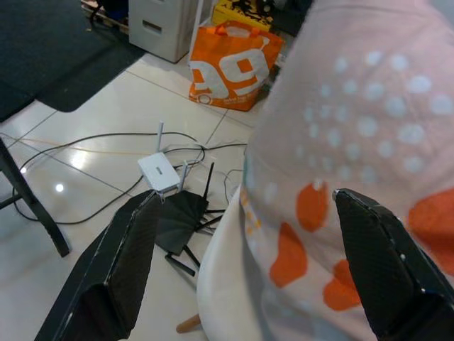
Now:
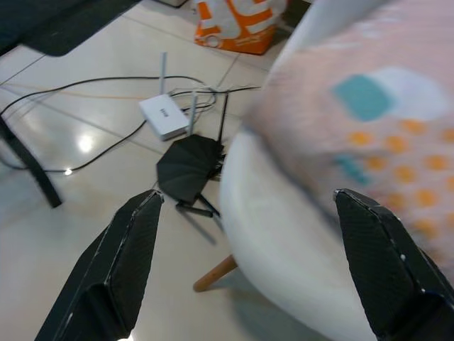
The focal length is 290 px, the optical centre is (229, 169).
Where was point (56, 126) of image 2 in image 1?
[66, 181]
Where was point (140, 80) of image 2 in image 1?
[139, 136]
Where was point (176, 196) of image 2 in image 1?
[166, 248]
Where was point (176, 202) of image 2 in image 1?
[165, 253]
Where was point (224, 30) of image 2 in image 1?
[215, 92]
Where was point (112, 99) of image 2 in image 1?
[114, 154]
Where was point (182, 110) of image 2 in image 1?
[174, 167]
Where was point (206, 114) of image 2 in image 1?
[194, 171]
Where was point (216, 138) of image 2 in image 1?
[202, 194]
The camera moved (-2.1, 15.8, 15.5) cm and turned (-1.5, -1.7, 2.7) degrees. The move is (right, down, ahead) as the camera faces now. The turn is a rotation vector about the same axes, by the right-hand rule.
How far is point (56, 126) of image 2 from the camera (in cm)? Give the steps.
In image 1: (66, 181)
Lens distortion: small
With the camera's turn undone = (66, 181) rotated by (1.5, 1.7, -2.7) degrees = (78, 181)
Shift in y = 181 - 126 = 55 px
Pixels from centre = 181 - 169 = 12 px
Depth = (focal length · move down - pixels from centre · move ahead) / shift = (290 · 15.8 - 12 · 15.5) / 55 = (4582 - 186) / 55 = 4396 / 55 = 79.9 cm
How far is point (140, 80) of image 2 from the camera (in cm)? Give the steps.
In image 1: (139, 136)
Lens distortion: small
With the camera's turn undone = (139, 136) rotated by (1.5, 1.7, -2.7) degrees = (146, 133)
Shift in y = 133 - 80 = 53 px
Pixels from centre = 133 - 169 = -36 px
Depth = (focal length · move down - pixels from centre · move ahead) / shift = (290 · 15.8 - (-36) · 15.5) / 53 = (4582 - (-558)) / 53 = 5140 / 53 = 97.0 cm
